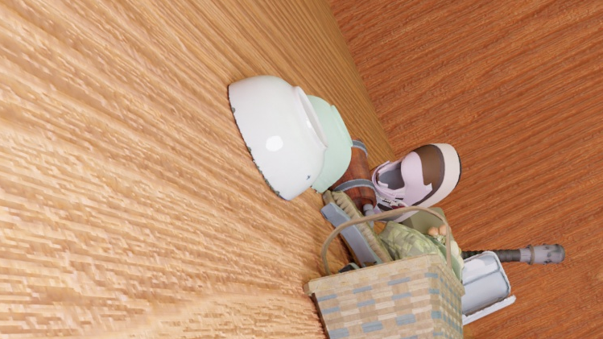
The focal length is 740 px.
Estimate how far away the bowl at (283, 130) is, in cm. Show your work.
Edge pixels: (253, 76), (305, 190)
True size ≈ 14.8 cm
Size in the image = √((305 - 253)² + (190 - 76)²) = 125 px
Distance from the camera = focal length × true size / size in the image = 740 × 14.8 / 125 = 87.6 cm
